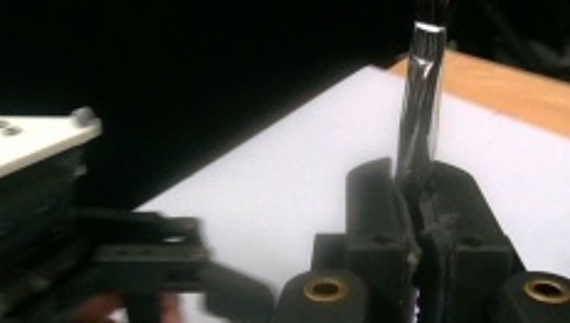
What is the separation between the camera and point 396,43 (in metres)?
1.529

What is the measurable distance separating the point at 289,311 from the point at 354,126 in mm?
497

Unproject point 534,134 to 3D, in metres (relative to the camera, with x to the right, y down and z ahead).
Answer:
(0.221, -0.024, 0.454)

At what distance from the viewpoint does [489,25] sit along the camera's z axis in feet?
4.931

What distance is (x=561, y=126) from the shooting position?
0.480 metres

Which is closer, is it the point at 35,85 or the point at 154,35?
the point at 35,85

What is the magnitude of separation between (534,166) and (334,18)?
98.1 cm

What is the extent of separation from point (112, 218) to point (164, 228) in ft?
0.075

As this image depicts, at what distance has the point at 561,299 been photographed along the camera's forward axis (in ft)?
0.209

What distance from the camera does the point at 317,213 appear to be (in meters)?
0.466

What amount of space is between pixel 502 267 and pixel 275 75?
120.8 centimetres

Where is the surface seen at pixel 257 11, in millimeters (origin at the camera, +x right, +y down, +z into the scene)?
(-54, -321, 1175)

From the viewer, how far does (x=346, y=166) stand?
1.660ft

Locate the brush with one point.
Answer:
(425, 72)

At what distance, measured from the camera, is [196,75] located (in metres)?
1.125

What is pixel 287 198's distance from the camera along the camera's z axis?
49.7cm

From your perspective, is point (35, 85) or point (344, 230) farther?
point (35, 85)

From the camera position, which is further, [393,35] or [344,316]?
[393,35]
